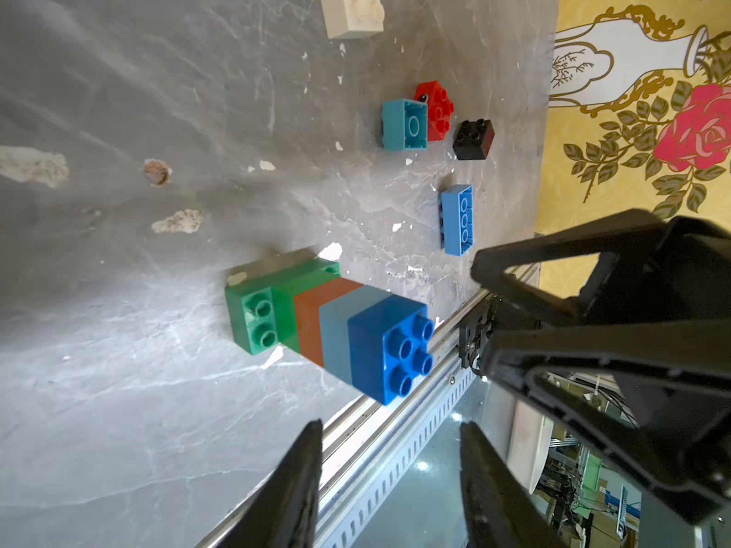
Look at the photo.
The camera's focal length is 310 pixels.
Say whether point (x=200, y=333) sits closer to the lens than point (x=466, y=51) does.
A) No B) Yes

B

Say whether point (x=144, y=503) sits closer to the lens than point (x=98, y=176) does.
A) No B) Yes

A

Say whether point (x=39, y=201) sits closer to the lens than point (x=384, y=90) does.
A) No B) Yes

B

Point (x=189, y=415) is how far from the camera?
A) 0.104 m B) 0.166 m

B

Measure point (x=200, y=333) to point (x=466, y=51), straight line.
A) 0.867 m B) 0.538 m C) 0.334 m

C

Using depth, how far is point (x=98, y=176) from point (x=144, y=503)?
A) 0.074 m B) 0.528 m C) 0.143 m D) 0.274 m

C

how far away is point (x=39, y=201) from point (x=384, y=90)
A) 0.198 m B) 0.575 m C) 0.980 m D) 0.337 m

A

